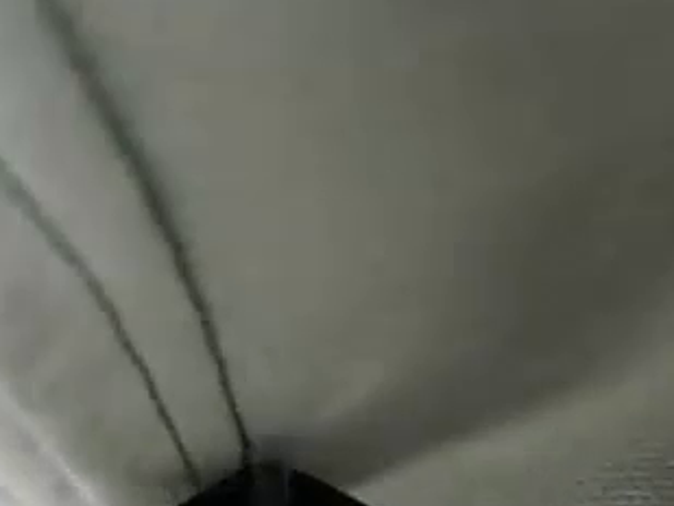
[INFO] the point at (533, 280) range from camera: 11.2 centimeters
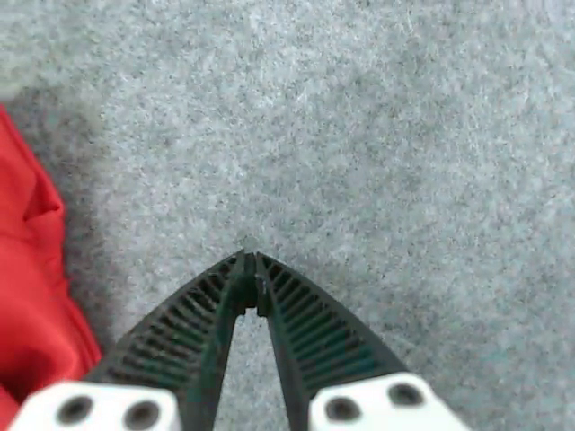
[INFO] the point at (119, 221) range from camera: 13.9 centimeters
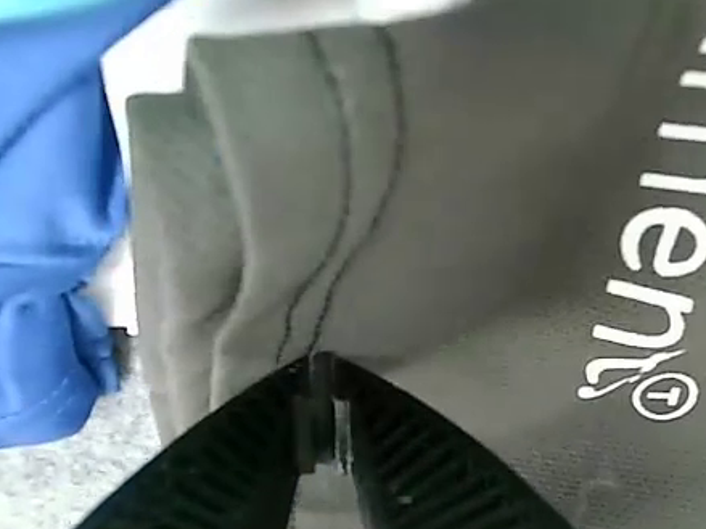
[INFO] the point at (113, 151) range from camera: 9.5 centimeters
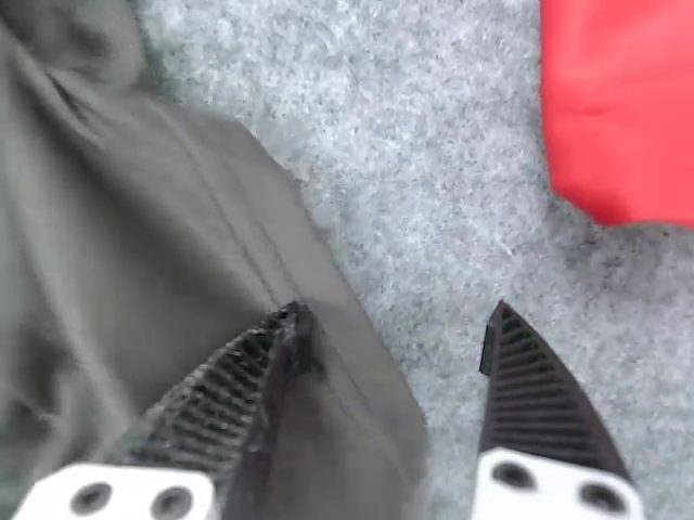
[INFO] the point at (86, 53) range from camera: 12.7 centimeters
